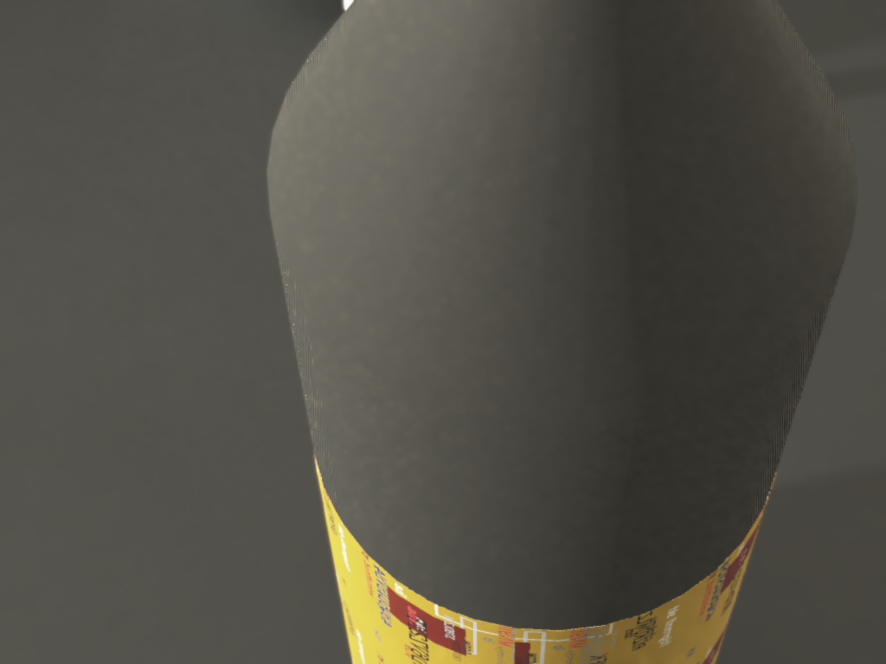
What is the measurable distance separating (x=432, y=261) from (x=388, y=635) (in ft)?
0.425

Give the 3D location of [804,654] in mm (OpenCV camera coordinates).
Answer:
(96, 86, 461)

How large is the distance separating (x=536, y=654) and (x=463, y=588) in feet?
0.090

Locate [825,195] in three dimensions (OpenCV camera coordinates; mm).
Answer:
(54, -19, 243)

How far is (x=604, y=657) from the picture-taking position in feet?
1.041

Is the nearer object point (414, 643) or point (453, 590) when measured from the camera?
point (453, 590)

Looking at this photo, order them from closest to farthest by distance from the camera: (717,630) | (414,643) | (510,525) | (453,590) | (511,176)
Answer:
1. (511,176)
2. (510,525)
3. (453,590)
4. (414,643)
5. (717,630)

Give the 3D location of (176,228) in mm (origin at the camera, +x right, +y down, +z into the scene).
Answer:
(-83, -32, 537)

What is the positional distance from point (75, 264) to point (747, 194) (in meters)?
0.339

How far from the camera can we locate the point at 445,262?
228 mm

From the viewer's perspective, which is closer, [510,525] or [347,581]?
[510,525]

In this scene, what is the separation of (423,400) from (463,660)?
0.098 m

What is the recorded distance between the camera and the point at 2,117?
561 mm

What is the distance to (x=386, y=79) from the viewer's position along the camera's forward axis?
0.226 m

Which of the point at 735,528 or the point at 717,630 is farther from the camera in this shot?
the point at 717,630

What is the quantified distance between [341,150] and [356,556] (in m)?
0.106

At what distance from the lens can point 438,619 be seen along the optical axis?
0.311m

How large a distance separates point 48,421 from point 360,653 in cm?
16.4

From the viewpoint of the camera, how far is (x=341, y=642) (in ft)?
1.529

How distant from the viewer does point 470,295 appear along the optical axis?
229mm

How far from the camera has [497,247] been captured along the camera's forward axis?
0.224m

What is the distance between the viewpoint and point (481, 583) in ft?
0.949

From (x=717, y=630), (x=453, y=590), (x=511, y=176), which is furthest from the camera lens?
(x=717, y=630)
